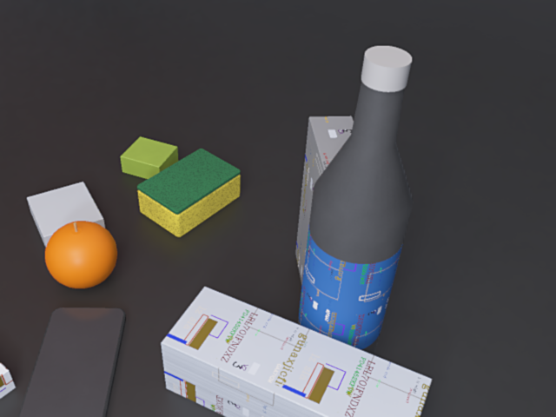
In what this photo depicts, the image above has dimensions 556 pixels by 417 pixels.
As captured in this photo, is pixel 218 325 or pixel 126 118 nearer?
pixel 218 325

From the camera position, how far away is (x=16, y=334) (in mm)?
576

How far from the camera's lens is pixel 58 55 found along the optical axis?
0.995 m

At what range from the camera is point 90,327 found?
57.6 cm

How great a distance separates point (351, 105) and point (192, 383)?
0.541 m

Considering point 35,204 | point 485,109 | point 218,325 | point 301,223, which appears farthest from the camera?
point 485,109

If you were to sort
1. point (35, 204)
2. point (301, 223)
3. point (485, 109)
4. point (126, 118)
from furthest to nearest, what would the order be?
point (485, 109) > point (126, 118) > point (35, 204) > point (301, 223)

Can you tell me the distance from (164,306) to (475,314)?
31.6 centimetres

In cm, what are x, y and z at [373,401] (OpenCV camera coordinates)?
(7.2, 14.7, 46.5)

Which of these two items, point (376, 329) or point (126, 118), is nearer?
point (376, 329)

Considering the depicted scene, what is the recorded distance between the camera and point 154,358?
1.848 ft

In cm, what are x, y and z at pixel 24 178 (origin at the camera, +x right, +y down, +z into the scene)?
(-31.2, -3.7, 75.1)

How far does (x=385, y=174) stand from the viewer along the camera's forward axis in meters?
0.425

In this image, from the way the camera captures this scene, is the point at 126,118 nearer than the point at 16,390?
No

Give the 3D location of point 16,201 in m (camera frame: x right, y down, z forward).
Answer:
(-0.308, -0.009, 0.719)

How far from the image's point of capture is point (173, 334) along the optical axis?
1.650 feet

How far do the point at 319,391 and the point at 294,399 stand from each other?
2.0 cm

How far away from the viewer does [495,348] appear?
23.29 inches

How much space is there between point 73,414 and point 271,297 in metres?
0.217

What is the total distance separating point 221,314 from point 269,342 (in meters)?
0.050

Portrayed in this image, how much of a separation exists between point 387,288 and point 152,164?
0.367 metres

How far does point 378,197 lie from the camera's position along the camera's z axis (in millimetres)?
429

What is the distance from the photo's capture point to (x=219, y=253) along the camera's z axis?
67.1cm
